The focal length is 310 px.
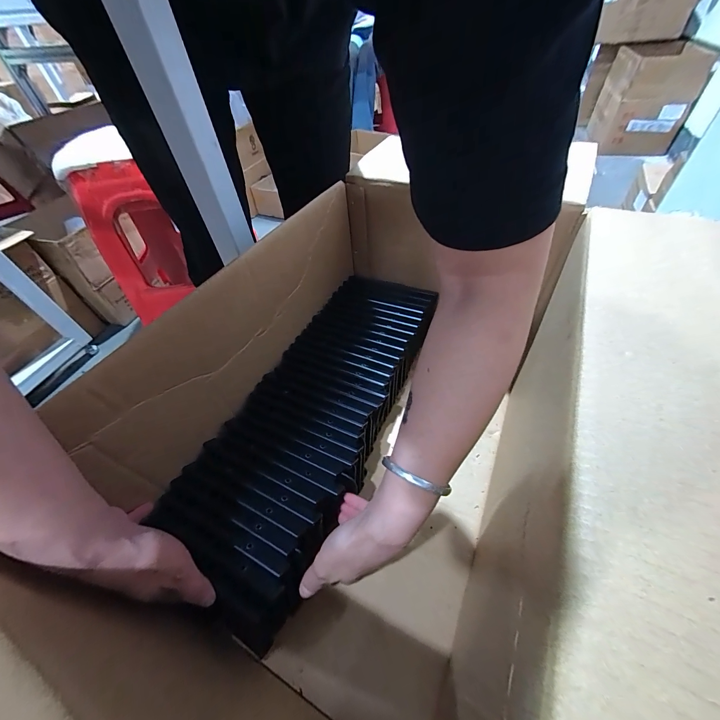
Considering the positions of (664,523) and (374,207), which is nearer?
(664,523)

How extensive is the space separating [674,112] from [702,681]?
2373mm

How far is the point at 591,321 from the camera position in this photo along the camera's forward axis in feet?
0.765

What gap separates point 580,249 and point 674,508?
259 mm

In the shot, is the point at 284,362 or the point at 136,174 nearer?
the point at 284,362

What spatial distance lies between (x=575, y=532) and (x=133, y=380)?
0.346 metres

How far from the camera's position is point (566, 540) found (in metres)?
0.147

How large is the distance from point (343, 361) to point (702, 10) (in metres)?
2.642

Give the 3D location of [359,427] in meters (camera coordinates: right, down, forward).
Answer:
(0.000, 0.085, 0.392)

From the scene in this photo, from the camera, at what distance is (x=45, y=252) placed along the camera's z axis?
88.4 centimetres

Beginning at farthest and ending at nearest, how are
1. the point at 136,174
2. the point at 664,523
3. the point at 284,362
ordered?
the point at 136,174, the point at 284,362, the point at 664,523

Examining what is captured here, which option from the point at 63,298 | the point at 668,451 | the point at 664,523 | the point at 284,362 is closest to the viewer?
the point at 664,523

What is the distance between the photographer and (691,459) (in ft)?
0.533

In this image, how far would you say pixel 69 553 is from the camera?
0.630 feet

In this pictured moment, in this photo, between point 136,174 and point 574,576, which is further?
point 136,174

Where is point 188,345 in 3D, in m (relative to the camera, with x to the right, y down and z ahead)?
(-0.183, -0.016, 0.329)

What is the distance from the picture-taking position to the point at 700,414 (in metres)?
0.176

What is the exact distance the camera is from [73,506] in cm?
19.9

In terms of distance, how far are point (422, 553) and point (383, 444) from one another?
147 mm

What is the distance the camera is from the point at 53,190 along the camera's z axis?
1117mm

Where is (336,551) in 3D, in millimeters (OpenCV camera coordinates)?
(-19, 155, 249)

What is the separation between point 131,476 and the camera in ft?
1.029

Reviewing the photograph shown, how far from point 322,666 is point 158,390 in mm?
314
